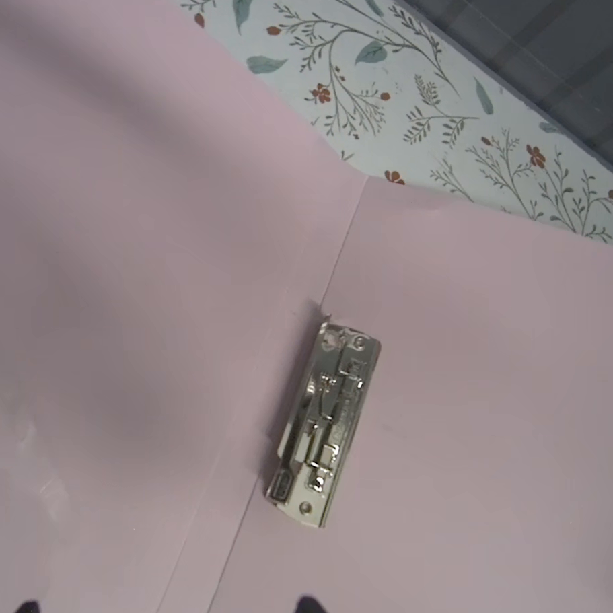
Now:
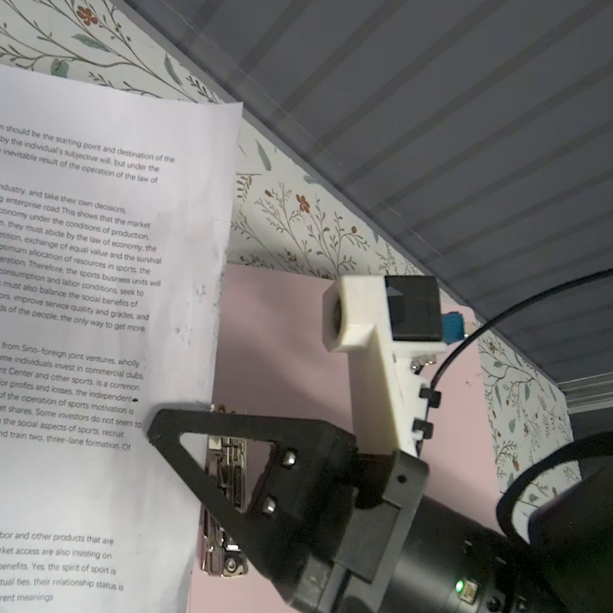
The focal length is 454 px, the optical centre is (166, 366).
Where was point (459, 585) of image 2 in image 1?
out of view
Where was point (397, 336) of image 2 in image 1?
moved
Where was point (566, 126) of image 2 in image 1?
out of view
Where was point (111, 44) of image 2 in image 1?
out of view
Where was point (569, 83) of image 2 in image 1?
out of view
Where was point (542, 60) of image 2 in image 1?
out of view
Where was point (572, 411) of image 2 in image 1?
out of view
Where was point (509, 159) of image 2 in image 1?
out of view
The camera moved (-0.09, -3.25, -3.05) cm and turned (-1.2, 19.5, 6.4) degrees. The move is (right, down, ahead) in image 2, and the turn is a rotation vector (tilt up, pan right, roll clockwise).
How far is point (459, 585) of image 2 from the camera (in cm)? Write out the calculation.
Same point in image 1: out of view, so can't triangulate
Depth by eye: about 17.8 cm
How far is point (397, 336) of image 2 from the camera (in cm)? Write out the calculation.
Same point in image 1: it moved, so can't triangulate
Depth by eye: about 20.5 cm
